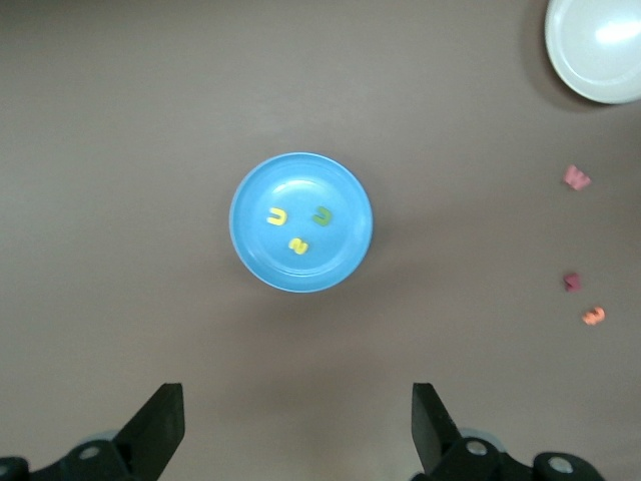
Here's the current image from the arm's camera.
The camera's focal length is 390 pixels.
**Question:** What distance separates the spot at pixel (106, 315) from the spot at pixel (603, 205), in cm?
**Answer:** approx. 76.3 centimetres

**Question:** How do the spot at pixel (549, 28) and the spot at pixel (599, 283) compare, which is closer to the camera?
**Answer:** the spot at pixel (549, 28)

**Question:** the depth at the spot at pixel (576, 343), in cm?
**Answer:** approx. 60.9 centimetres

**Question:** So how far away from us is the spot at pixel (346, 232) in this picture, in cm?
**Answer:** approx. 56.3 centimetres

